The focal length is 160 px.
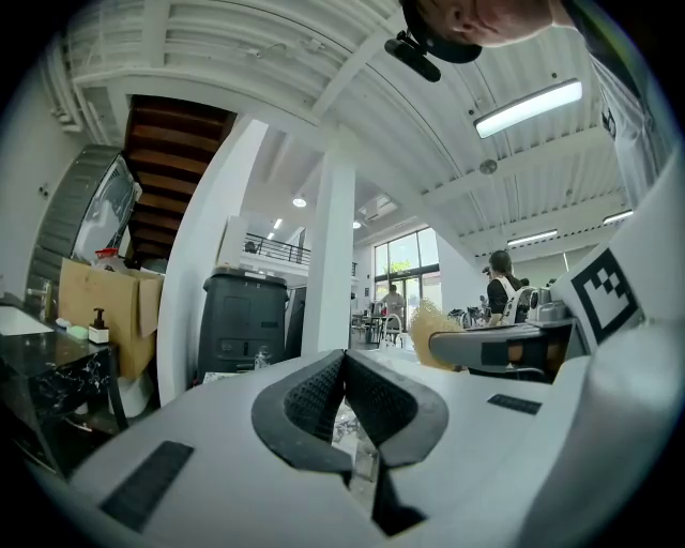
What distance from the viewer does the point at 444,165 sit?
68.14 inches

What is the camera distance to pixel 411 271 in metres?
6.135

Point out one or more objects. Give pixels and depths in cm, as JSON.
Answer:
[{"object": "white pillar", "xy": [330, 257], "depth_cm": 102.9}, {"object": "dark bin", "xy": [241, 317], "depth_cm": 92.3}]

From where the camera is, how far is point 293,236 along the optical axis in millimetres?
6383

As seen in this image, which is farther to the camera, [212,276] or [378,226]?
[378,226]

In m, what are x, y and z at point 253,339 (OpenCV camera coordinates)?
(-0.575, 0.444, 0.939)

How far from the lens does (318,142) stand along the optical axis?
1.352 metres

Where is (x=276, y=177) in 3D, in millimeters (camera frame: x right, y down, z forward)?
(-1753, -2603, 3872)

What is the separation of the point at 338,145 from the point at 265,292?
4.790ft

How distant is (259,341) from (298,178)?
431.6 cm

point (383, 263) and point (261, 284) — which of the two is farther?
point (383, 263)

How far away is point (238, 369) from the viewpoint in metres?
0.831

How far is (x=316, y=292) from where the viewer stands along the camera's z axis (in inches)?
40.01

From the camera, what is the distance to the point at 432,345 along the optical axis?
0.461 ft

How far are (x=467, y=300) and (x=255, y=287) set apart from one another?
5619 millimetres

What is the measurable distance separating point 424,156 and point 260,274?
2.287 meters

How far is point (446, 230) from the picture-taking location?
3.075 m

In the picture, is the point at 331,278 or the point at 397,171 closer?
the point at 331,278
